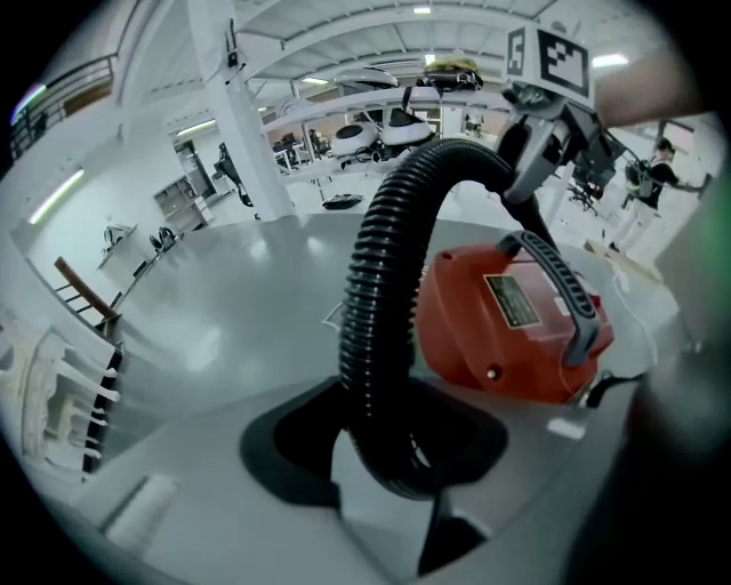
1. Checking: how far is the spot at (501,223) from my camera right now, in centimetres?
around 112.0 centimetres
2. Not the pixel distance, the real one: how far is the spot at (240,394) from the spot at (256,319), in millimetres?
around 332 millimetres
